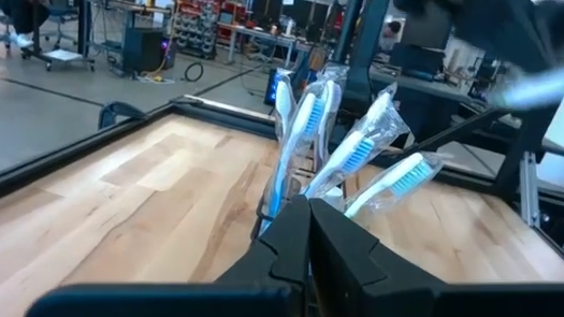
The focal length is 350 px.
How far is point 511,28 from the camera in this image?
273 millimetres

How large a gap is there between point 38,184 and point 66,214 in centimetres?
6.8

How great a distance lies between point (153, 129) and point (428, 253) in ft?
1.57

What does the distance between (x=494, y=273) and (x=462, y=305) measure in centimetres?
49.9

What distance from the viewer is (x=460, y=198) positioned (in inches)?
25.73

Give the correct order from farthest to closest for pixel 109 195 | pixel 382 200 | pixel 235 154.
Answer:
pixel 235 154 → pixel 109 195 → pixel 382 200

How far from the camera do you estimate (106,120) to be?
61.6 cm

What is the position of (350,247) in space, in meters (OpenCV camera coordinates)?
(0.014, 0.018, 0.072)

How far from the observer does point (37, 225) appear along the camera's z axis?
0.33m

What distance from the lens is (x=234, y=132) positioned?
0.69 metres

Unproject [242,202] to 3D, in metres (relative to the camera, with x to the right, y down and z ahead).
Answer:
(-0.053, 0.058, 0.460)

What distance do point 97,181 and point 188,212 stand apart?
123 millimetres

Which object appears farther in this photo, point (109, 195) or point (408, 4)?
point (109, 195)

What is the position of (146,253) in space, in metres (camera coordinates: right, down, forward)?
(-0.131, 0.091, 0.336)

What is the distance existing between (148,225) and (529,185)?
67.0 cm

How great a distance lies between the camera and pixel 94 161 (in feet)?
1.52

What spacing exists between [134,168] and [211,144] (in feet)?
0.52

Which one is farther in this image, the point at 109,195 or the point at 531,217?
the point at 531,217

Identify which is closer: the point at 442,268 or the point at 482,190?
the point at 442,268

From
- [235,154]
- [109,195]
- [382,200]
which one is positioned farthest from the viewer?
[235,154]

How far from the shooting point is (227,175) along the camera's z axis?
1.705 feet

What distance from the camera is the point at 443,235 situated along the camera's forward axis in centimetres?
50.5

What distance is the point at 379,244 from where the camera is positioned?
0.242 ft
